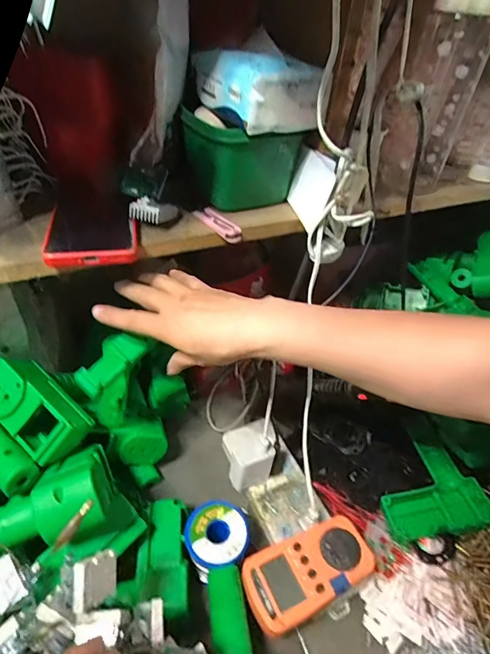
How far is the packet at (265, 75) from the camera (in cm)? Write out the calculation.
Edge pixels: (196, 78), (321, 78)
Real size ≈ 12.5 cm
Size in the image = 321 - 196 = 125 px
Focal length ≈ 400 px
Depth = focal length × real size / size in the image = 400 × 12.5 / 125 = 40.0 cm
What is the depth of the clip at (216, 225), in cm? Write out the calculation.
Edge pixels: (202, 210), (241, 241)
Real size ≈ 5.1 cm
Size in the image = √((241 - 202)² + (241 - 210)²) = 50 px
Depth = focal length × real size / size in the image = 400 × 5.1 / 50 = 40.8 cm
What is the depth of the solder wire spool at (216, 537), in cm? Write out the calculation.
Edge pixels: (206, 502), (206, 584)
Real size ≈ 8.8 cm
Size in the image = 584 - 502 = 82 px
Depth = focal length × real size / size in the image = 400 × 8.8 / 82 = 42.9 cm
